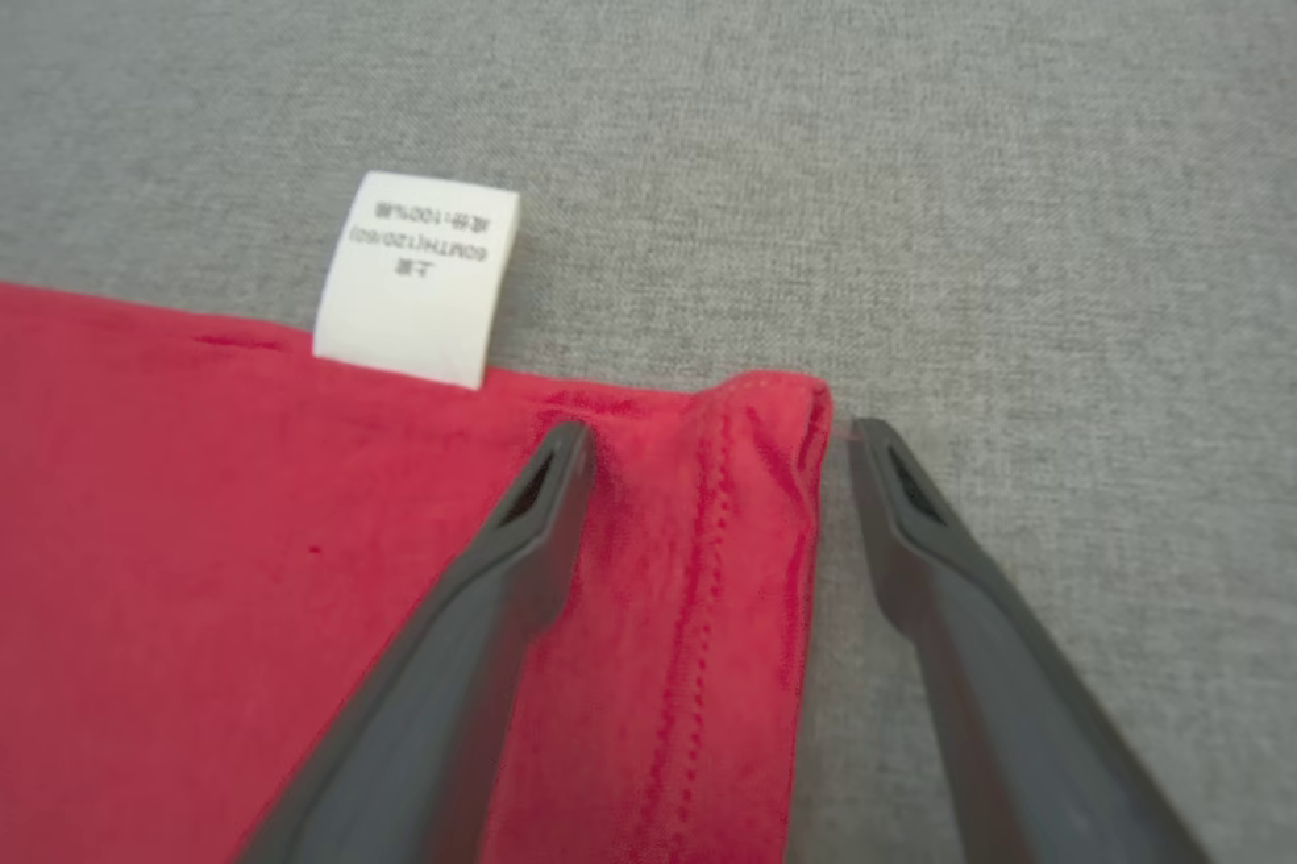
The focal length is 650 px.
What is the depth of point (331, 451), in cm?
10.2
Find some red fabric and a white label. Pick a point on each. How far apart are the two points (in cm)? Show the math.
Red fabric: at (171, 506), depth ~ 10.0 cm
White label: at (411, 289), depth ~ 10.2 cm
Gap across the image ~ 5.0 cm
Depth gap = 10.2 - 10.0 = 0.2 cm
Total distance = sqrt(gap across the image**2 + depth gap**2) = sqrt(5.0**2 + 0.2**2) = 5.0 cm
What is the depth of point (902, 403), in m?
0.102
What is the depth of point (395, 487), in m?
0.100
